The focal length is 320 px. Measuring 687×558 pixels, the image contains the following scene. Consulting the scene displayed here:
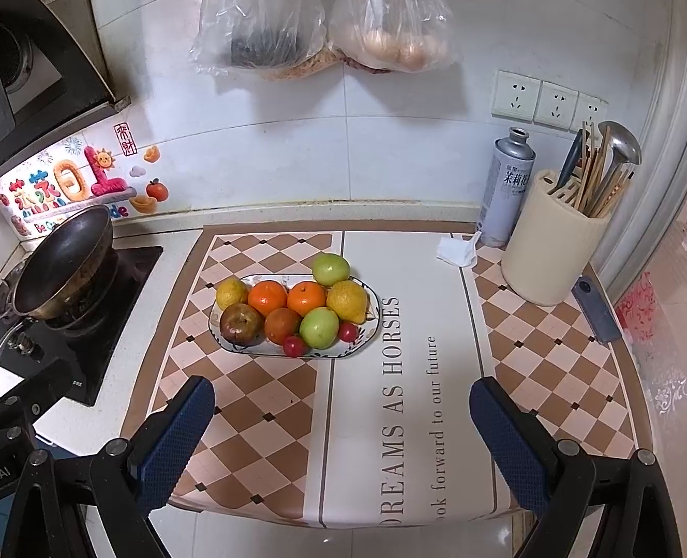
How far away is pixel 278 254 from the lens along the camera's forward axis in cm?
62.2

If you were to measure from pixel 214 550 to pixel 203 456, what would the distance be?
2.906 feet

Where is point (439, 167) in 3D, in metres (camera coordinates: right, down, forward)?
(0.188, -0.219, 0.579)

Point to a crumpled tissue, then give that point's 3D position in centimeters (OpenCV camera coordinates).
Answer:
[457,252], at (21.9, -5.2, 58.7)

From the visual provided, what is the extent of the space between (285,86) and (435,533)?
1329mm

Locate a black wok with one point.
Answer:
(65, 261)

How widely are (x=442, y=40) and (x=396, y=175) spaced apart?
11.83 inches

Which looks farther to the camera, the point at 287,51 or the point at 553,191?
the point at 553,191

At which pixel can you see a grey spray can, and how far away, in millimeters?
(506, 189), 504 millimeters

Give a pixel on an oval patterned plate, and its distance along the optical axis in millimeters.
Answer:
(217, 327), 486 millimeters

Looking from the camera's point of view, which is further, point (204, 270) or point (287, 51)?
point (204, 270)

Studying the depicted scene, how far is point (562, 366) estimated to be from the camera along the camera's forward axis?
0.419 metres

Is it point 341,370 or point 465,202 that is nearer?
point 341,370

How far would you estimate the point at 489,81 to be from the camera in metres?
0.432

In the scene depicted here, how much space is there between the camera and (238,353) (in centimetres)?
47.7

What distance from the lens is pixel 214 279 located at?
23.15 inches

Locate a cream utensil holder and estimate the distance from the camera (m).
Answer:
(548, 240), 0.421 m

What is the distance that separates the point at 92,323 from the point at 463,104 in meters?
0.832

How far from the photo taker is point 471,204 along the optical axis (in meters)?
0.634

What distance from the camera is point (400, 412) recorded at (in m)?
0.403

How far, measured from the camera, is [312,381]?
0.442 metres

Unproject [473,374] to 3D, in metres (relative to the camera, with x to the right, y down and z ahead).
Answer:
(0.192, 0.140, 0.431)
